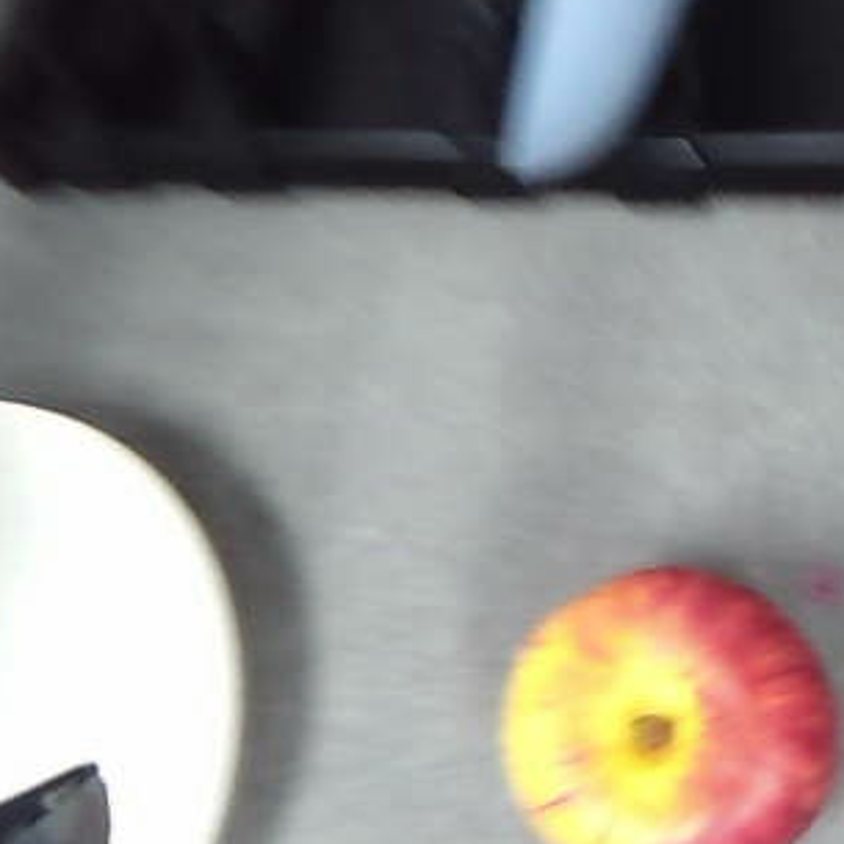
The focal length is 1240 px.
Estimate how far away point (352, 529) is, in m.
0.354
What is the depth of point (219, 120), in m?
0.377
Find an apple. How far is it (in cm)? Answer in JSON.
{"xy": [671, 715], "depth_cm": 25.7}
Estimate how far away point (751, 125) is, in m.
0.354
